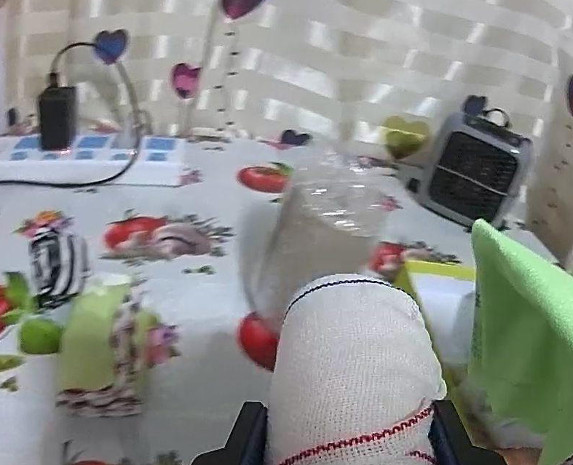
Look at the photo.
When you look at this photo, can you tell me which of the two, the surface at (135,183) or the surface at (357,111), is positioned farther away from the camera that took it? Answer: Probably the surface at (357,111).
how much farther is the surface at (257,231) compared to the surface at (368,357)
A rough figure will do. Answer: 333 mm.
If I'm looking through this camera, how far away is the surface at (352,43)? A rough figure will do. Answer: Its depth is about 535 mm.
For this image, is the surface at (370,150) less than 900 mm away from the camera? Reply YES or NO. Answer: YES
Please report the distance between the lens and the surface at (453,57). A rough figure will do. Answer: Around 560 mm.
